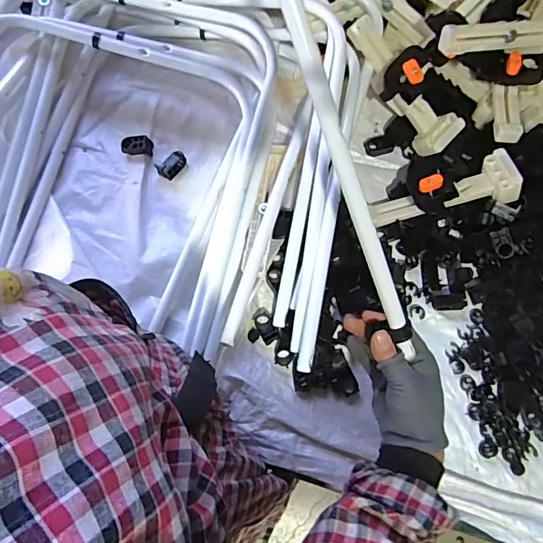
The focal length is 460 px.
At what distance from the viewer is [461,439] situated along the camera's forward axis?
1.892ft

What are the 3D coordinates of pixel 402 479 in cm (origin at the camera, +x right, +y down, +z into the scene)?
(10.9, 17.4, 38.5)

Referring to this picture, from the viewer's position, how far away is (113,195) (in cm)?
66.3

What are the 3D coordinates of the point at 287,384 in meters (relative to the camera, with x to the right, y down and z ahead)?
(0.021, 0.142, 0.584)

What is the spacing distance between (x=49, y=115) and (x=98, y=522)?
2.107 feet

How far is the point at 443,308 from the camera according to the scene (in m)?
0.614

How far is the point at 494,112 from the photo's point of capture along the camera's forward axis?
0.630 m

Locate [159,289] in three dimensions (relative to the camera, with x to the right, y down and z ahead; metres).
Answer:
(-0.149, 0.023, 0.615)

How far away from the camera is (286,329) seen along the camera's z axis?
0.580 m

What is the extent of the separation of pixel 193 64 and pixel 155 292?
31.1 centimetres

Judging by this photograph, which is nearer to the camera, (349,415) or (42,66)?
(349,415)

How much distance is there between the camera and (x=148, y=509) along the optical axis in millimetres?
200

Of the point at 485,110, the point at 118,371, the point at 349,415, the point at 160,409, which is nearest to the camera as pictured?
the point at 118,371

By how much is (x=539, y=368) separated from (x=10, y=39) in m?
0.829

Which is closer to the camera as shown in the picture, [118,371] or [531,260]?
[118,371]

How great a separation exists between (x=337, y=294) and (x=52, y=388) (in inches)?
18.16

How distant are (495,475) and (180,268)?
47.2 cm

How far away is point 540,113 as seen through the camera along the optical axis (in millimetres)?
640

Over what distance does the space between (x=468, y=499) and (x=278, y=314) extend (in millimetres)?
315

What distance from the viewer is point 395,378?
0.429m

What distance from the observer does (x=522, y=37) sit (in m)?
0.596

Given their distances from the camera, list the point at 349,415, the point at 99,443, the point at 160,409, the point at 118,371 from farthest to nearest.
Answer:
1. the point at 349,415
2. the point at 160,409
3. the point at 118,371
4. the point at 99,443
